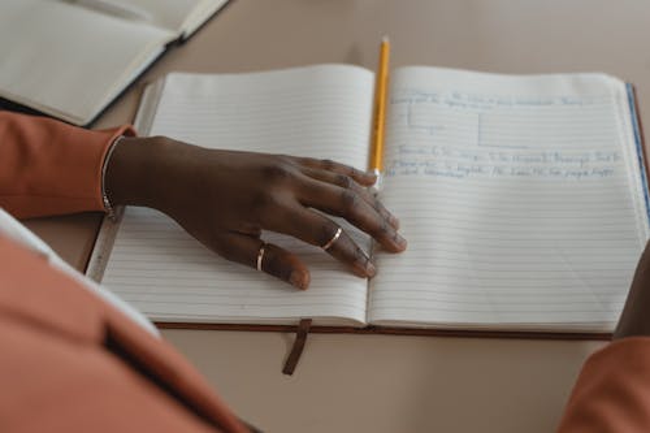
Prompt: What's the actual width across the yellow pencil? [m] Reply in plain English.
Response: It measures about 0.006 m.

Prompt: distance from the notebook page at pixel 251,128 to the yellow pencil at pixel 380,111? [m] Reply in plain English.
Response: About 0.080 m apart.

Prompt: In the real world, how wide is the notebook page at pixel 251,128? [m] Reply in plain English.
Response: Approximately 0.155 m.

